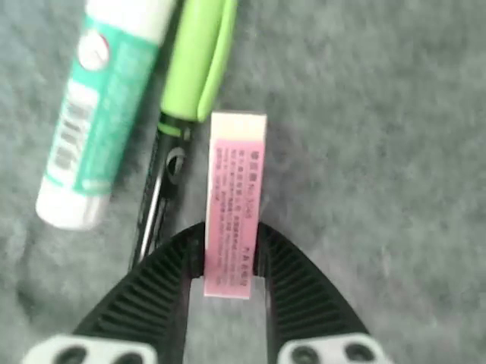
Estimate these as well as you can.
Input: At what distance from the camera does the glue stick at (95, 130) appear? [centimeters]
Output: 9.5
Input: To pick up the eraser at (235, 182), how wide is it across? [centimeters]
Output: 1.7
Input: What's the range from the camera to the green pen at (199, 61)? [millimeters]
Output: 96
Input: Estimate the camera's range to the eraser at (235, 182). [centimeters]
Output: 10.4
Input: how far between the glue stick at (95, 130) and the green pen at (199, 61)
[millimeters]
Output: 35
